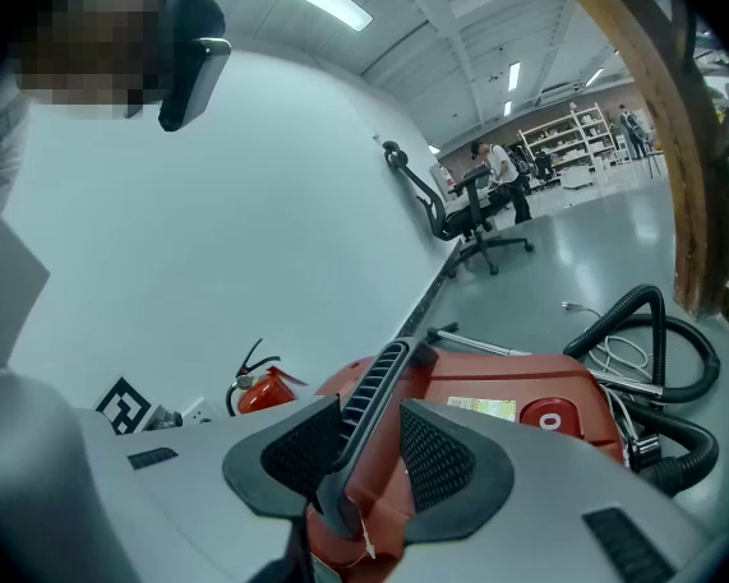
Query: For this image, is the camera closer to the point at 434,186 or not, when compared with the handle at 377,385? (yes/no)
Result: no
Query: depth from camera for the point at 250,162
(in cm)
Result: 61 centimetres or so.
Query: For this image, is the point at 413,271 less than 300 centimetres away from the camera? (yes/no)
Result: yes
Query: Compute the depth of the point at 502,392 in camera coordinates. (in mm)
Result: The depth is 104 millimetres.
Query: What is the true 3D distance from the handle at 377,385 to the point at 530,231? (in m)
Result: Roughly 2.11 metres.
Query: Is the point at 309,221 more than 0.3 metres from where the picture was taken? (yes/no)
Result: yes
